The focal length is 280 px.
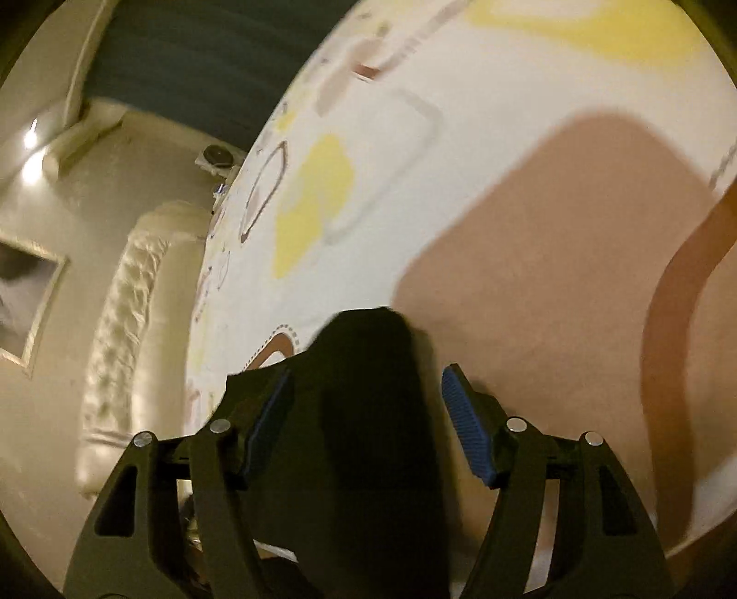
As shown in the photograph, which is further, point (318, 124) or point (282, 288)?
point (318, 124)

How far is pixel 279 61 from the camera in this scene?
1.825 metres

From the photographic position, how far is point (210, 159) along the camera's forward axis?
2160 millimetres

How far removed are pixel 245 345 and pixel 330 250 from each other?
251 millimetres

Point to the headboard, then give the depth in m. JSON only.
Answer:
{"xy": [138, 323], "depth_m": 1.090}

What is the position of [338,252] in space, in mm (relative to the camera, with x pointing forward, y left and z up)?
(251, 26, 40)

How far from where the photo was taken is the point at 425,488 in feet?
0.378

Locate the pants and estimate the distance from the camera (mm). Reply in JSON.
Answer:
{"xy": [368, 415], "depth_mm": 142}

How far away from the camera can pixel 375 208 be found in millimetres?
223

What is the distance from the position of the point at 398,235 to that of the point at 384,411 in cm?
11.6

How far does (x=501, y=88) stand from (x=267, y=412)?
0.760 ft

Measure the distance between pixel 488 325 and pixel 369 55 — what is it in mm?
505

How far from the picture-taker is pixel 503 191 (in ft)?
0.436

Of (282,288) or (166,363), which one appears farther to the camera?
(166,363)

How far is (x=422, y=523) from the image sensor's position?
3.97 inches

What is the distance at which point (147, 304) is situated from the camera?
116.6 centimetres

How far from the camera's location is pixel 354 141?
292mm

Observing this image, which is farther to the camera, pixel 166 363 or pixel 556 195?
pixel 166 363

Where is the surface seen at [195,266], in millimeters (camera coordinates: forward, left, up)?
(1425, 1012, 182)
